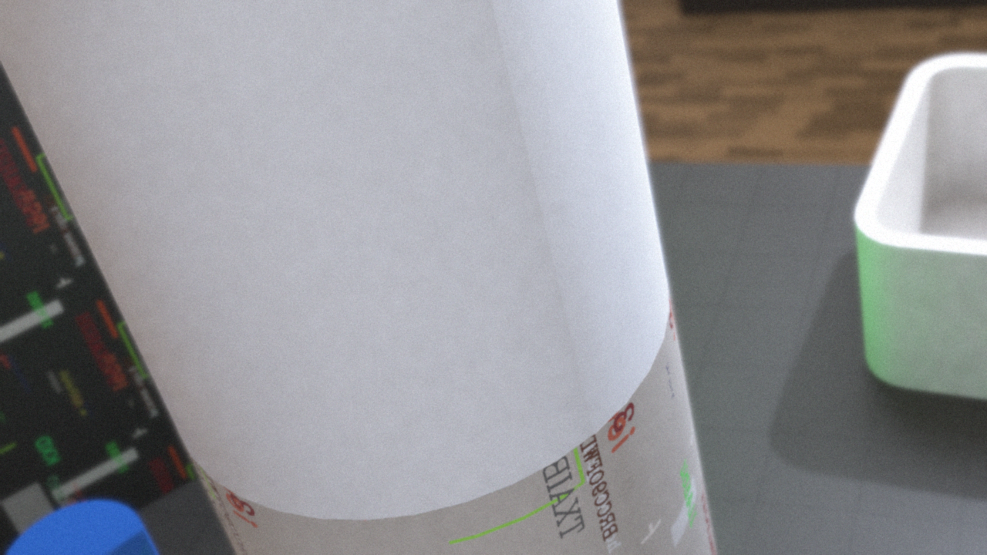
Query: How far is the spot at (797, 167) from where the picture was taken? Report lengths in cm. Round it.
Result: 53
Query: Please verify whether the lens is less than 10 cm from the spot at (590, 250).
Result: Nope.
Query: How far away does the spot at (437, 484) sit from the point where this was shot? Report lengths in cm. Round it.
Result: 22
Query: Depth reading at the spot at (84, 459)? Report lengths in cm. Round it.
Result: 45
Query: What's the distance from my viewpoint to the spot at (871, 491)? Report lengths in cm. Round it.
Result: 41
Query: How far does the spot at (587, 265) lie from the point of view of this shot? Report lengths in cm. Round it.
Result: 21
